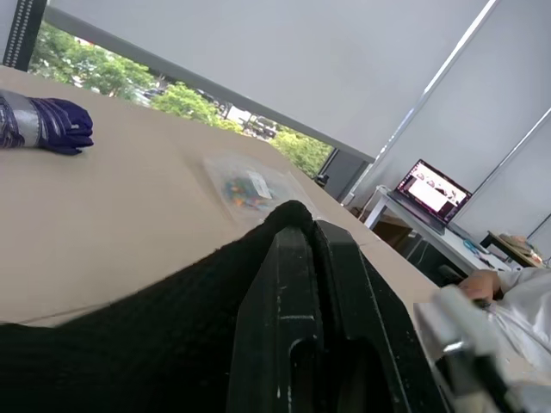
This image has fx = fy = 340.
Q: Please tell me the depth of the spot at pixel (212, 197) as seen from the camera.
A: ~40.5 cm.
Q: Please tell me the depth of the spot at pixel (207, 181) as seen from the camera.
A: ~43.2 cm.
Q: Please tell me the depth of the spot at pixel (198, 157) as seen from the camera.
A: ~48.2 cm.
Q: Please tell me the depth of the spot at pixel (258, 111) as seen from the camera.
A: ~89.9 cm.
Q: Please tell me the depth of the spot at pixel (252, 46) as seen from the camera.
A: ~76.9 cm.
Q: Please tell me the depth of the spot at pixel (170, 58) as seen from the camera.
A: ~67.6 cm.
